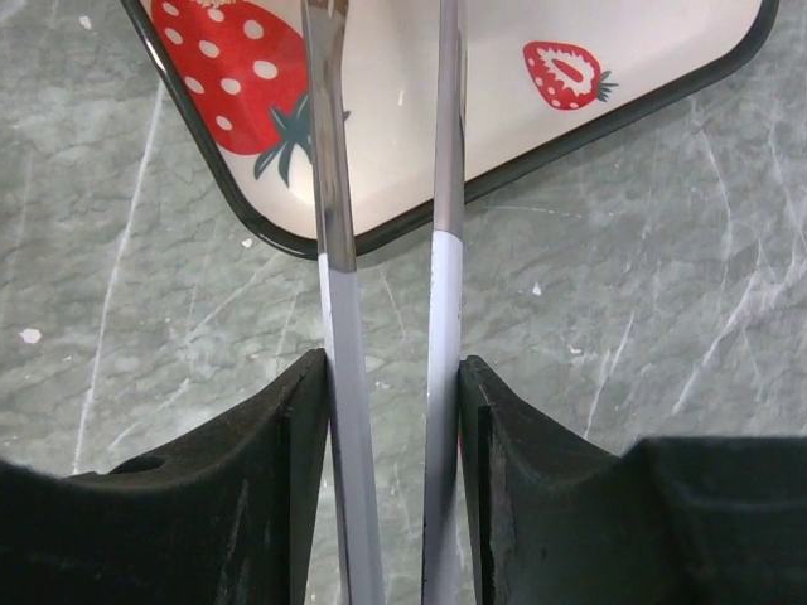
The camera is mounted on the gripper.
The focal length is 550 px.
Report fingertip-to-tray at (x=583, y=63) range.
~7.1 inches.
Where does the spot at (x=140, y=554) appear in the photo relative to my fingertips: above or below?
Below.
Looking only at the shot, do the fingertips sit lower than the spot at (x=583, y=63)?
Yes.
